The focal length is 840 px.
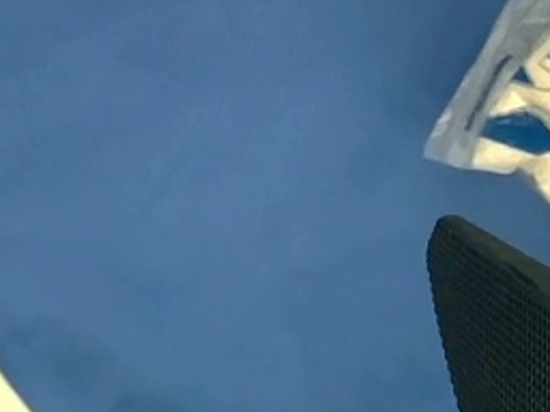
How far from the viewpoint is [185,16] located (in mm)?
251

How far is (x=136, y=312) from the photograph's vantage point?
316 mm

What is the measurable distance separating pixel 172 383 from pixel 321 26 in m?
0.156

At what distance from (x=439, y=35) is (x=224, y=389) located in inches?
6.39

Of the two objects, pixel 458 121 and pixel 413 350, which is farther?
pixel 413 350

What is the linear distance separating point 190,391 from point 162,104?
0.124 metres

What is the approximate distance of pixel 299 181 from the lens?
11.09 inches

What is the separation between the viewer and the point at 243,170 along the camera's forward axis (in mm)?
280

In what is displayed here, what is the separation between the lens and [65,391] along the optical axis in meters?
0.332

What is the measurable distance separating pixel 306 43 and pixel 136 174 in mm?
74

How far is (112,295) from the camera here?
312 mm

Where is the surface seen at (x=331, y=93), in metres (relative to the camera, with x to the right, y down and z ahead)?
(0.018, -0.035, 0.263)

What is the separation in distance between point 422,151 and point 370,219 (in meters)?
0.031

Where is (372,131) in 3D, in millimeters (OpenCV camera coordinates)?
(31, -24, 270)

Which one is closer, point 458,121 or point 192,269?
point 458,121

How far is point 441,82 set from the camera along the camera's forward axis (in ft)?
0.852

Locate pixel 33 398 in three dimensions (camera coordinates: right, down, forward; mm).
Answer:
(-95, 75, 333)

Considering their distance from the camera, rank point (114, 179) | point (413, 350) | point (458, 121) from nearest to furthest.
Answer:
point (458, 121)
point (114, 179)
point (413, 350)

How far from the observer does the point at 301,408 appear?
0.338 m

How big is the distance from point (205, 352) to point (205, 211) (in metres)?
0.064

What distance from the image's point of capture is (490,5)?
0.805 ft

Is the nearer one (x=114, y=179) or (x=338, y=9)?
(x=338, y=9)

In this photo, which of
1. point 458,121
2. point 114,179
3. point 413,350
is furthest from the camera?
point 413,350
